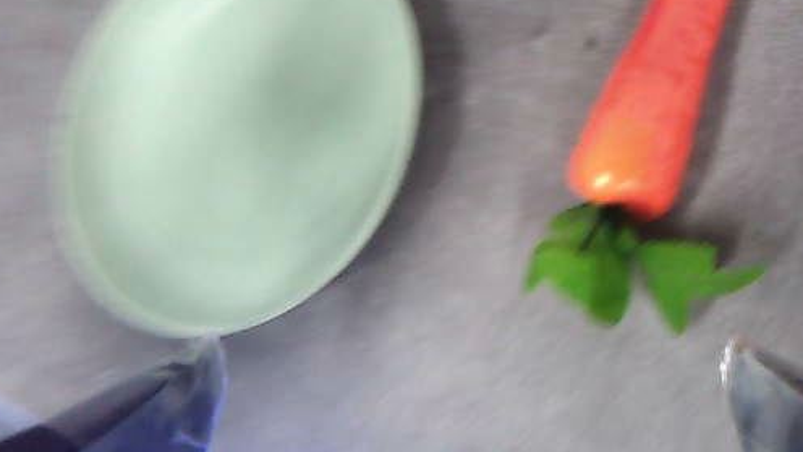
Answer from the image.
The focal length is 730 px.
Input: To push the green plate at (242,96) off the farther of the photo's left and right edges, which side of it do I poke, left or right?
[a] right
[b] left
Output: [b] left
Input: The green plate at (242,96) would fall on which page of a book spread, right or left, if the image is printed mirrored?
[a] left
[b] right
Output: [b] right
